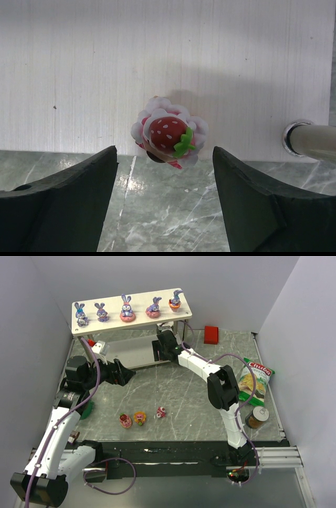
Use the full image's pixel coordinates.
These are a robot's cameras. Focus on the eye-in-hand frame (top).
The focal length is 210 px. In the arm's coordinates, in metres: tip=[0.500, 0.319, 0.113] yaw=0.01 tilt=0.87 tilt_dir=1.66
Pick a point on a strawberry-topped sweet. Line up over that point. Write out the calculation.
Strawberry-topped sweet: pixel (169, 134)
Where the gripper would land: (168, 146)
Error right in the image ≈ 0.008 m
Error up in the image ≈ 0.014 m
Image right, in the arm's axes = (cos(yaw), sin(yaw)) = (cos(0.01), sin(0.01)) = (1.000, 0.010)
Image up, in the arm's axes = (-sin(yaw), cos(yaw)) = (-0.010, 1.000)
Move = error right × image right + error up × image up = 0.008 × (1.000, 0.010) + 0.014 × (-0.010, 1.000) = (0.008, 0.014) m
Target = tip + move = (0.500, 0.319) + (0.008, 0.014) = (0.508, 0.333) m
Length of the move = √(0.008² + 0.014²) = 0.016 m
Already lined up (within 0.02 m)? 0.016 < 0.02, so yes
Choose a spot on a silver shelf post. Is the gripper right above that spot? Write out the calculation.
Silver shelf post: pixel (310, 140)
Where the gripper would land: (168, 146)
Error right in the image ≈ 0.108 m
Error up in the image ≈ 0.007 m
Image right, in the arm's axes = (cos(yaw), sin(yaw)) = (cos(0.01), sin(0.01)) = (1.000, 0.010)
Image up, in the arm's axes = (-sin(yaw), cos(yaw)) = (-0.010, 1.000)
Move = error right × image right + error up × image up = 0.108 × (1.000, 0.010) + 0.007 × (-0.010, 1.000) = (0.108, 0.008) m
Target = tip + move = (0.500, 0.319) + (0.108, 0.008) = (0.608, 0.327) m
Length of the move = √(0.108² + 0.008²) = 0.108 m
Lined up (within 0.02 m)? 0.108 ≥ 0.02, so no
